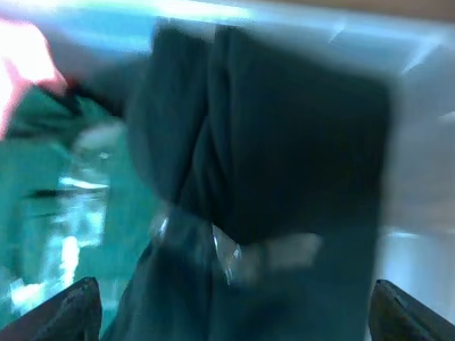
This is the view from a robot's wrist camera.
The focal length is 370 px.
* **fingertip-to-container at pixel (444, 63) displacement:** right: 98 mm, up: 47 mm, forward: 107 mm
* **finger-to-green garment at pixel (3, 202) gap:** 125 mm
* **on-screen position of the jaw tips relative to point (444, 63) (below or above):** below
